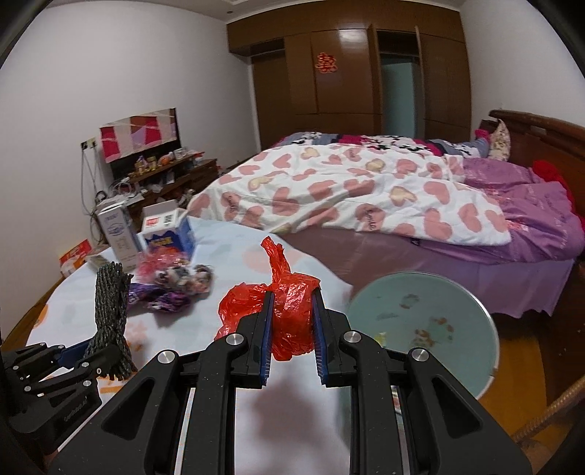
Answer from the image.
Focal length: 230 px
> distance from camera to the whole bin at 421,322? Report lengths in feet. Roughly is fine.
1 foot
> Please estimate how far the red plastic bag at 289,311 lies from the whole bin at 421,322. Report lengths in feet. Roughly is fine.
1 foot
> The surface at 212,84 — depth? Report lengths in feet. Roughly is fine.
9 feet
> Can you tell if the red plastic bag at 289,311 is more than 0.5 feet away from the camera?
No
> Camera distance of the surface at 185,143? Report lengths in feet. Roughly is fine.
8 feet
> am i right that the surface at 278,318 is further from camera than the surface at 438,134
No
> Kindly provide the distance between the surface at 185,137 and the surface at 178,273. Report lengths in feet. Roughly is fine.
9 feet
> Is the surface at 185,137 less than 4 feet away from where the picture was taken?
No
